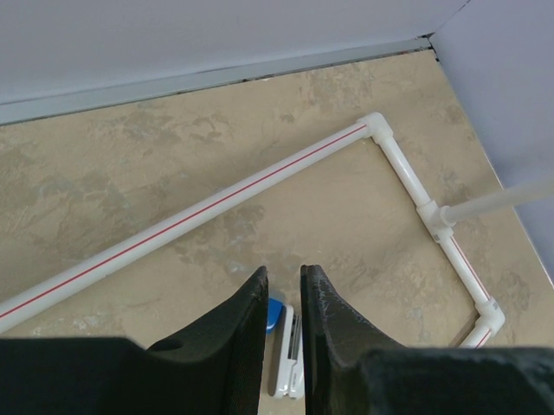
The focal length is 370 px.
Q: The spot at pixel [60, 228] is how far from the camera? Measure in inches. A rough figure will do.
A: 16 in
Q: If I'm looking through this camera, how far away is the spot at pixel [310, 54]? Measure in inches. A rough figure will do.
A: 24 in
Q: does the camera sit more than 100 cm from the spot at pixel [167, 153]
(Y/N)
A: N
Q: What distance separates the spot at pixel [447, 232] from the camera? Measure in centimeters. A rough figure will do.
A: 59 cm
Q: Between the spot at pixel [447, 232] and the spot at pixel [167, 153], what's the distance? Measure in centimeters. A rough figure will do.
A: 44 cm
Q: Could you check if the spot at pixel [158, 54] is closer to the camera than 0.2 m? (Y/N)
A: N
